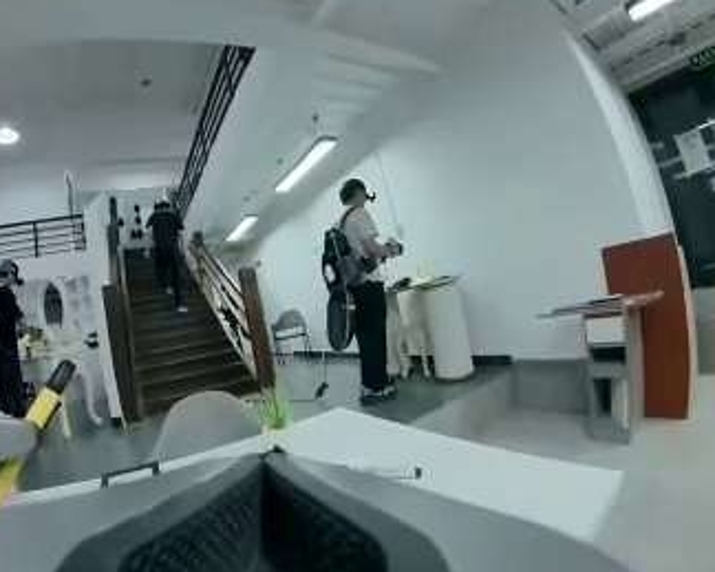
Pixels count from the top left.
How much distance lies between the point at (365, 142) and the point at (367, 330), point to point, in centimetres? 216
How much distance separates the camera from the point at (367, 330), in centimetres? 250
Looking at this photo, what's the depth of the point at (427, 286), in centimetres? 265
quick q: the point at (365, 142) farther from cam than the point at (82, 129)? no
